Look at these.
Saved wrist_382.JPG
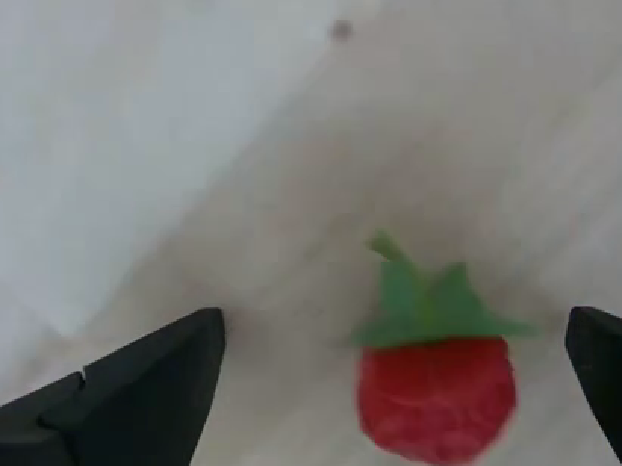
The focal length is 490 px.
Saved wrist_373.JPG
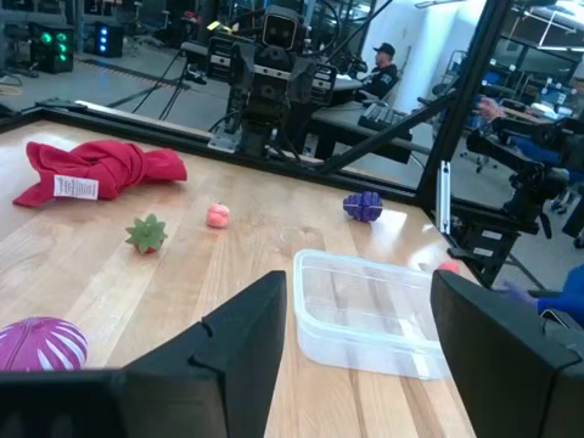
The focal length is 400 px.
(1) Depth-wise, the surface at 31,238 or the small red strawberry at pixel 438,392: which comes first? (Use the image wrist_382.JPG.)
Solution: small red strawberry at pixel 438,392
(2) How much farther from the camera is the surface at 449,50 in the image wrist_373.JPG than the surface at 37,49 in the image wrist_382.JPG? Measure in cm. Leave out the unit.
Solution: 274.9
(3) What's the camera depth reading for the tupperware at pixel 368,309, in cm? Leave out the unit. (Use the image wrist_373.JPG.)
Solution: 42.4
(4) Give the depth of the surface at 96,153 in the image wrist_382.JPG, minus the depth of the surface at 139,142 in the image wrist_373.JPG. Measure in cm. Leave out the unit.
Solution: -62.9
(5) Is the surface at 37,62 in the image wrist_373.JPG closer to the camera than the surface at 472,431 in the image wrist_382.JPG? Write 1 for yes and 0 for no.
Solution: 0
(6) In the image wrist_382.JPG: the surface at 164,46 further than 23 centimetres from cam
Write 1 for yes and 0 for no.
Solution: 0
